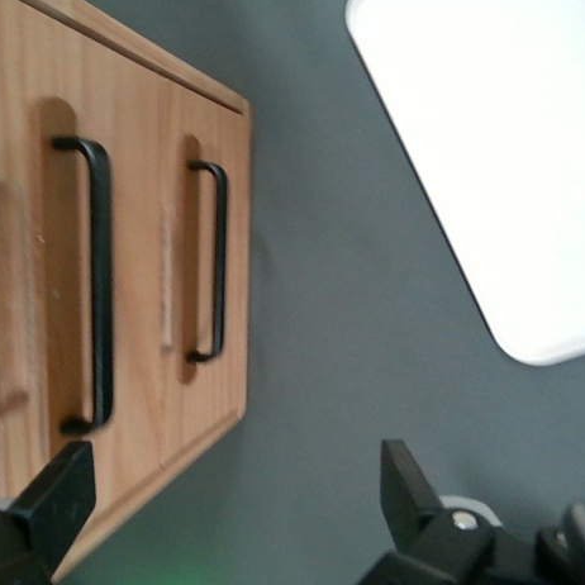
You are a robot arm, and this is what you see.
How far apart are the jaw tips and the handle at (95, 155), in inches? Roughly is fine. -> 7
